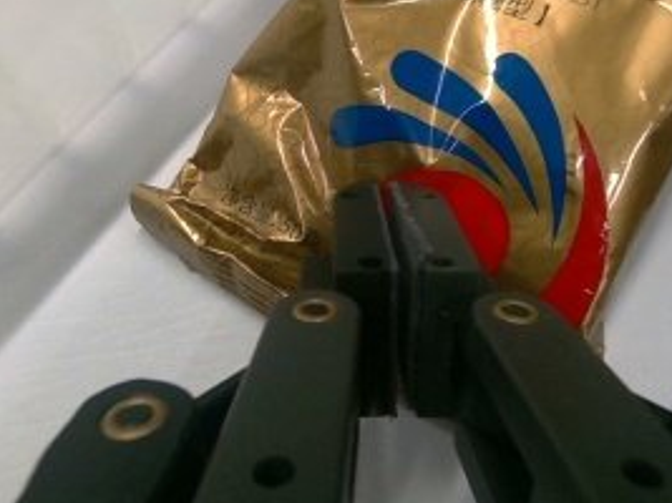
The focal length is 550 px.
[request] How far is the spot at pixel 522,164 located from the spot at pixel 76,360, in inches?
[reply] 3.6 inches
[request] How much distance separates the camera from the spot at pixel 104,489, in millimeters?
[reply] 50 millimeters
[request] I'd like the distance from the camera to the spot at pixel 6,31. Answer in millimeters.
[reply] 97 millimeters
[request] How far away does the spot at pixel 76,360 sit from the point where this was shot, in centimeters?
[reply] 10.8 centimeters
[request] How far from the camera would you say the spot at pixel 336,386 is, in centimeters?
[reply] 5.9 centimeters
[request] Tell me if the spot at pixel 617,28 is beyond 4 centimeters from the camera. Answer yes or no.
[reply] yes
